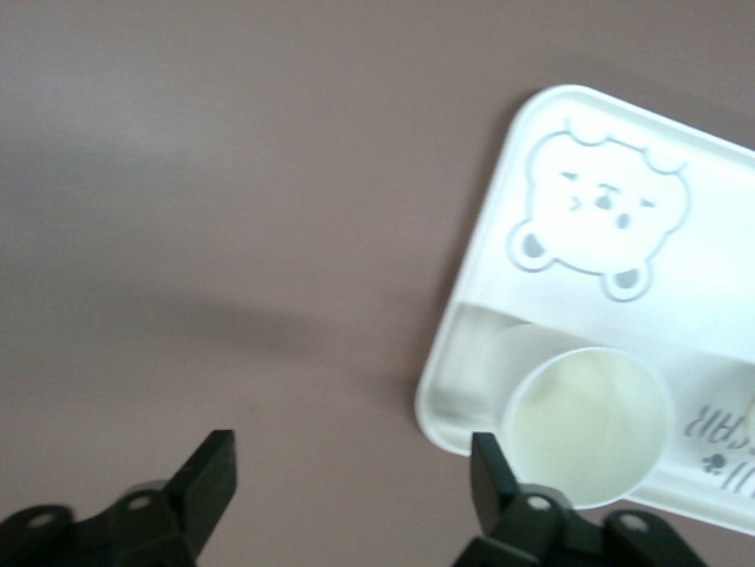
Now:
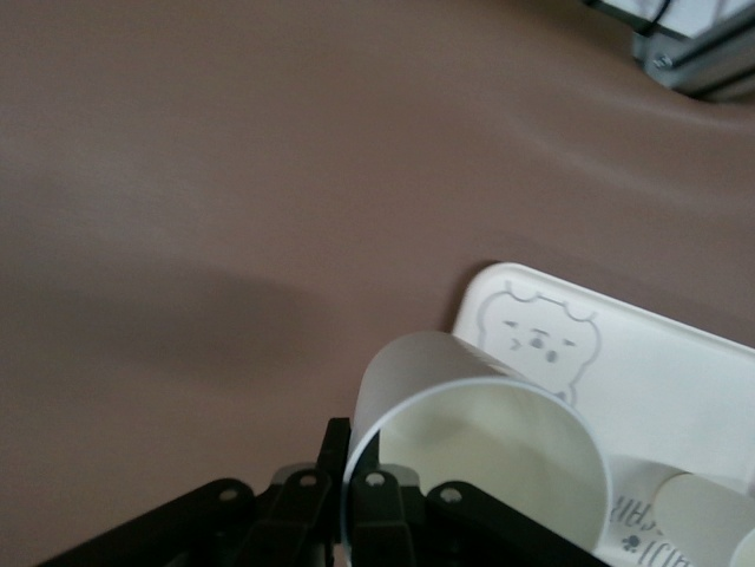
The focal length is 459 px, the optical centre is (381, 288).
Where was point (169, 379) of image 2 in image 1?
[134, 243]
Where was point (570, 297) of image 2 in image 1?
[654, 138]
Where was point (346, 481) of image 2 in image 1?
on the gripper
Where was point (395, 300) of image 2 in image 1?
[417, 143]
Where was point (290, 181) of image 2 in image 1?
out of view
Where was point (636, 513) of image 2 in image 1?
[724, 427]
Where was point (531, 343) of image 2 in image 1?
[596, 202]
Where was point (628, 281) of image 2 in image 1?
[735, 120]
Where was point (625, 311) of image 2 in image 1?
[729, 160]
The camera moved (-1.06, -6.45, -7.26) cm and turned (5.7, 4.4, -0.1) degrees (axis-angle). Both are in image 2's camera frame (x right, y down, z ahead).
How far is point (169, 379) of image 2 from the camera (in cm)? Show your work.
Same point in image 1: (134, 243)
Lens distortion: small
With the camera's turn undone = (134, 243) rotated by (-5.7, -4.4, 0.1) degrees = (88, 287)
Disparity in y = 287 - 379 = -92 px
Pixels from centre = 287 - 288 = -1 px
Depth = (focal length · move down - pixels from centre · move ahead) / disparity = (459 · (-6.45) - (-1) · (-7.26)) / (-92) = (-2960.55 - 7.26) / (-92) = -2967.81 / (-92) = 32.3 cm
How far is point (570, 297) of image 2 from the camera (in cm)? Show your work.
Same point in image 1: (654, 138)
Lens distortion: small
With the camera's turn undone = (654, 138) rotated by (-5.7, -4.4, 0.1) degrees = (602, 192)
Disparity in y = 192 - 297 = -105 px
Pixels from centre = 192 - 288 = -96 px
Depth = (focal length · move down - pixels from centre · move ahead) / disparity = (459 · (-6.45) - (-96) · (-7.26)) / (-105) = (-2960.55 - 696.96) / (-105) = -3657.51 / (-105) = 34.8 cm
